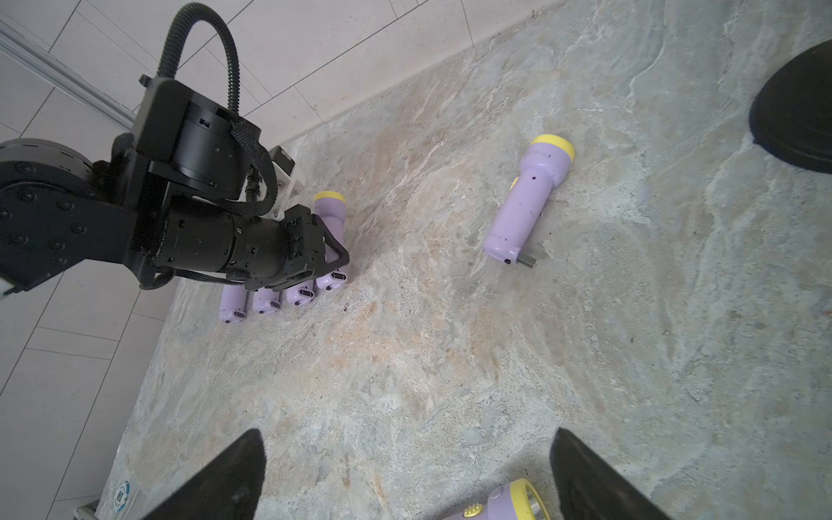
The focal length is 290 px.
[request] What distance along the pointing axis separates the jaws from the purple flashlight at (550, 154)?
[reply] 24.8cm
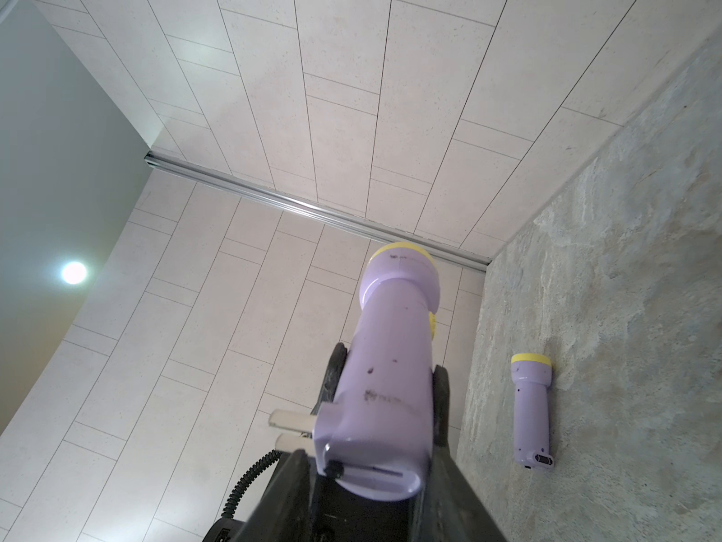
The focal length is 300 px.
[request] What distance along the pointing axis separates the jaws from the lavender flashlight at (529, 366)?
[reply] 23.6cm
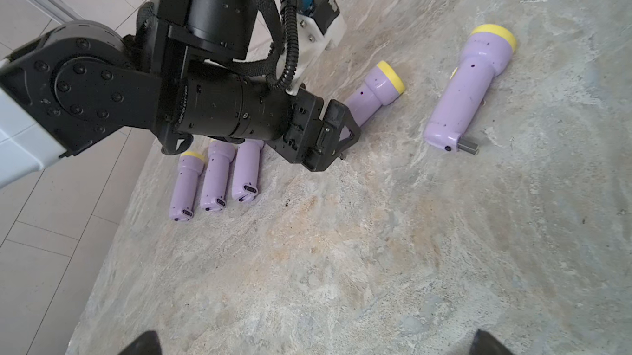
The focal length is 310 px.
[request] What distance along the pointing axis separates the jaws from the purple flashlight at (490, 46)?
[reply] 26.2cm
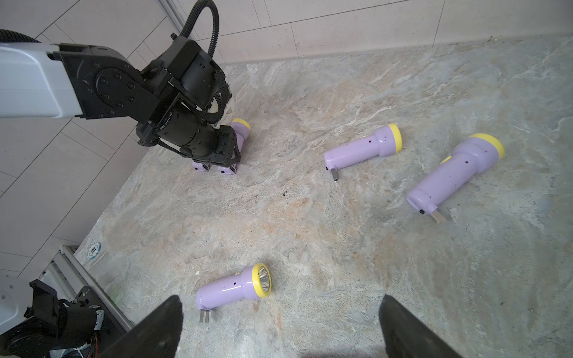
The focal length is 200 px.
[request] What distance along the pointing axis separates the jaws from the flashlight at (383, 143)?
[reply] 25.9cm
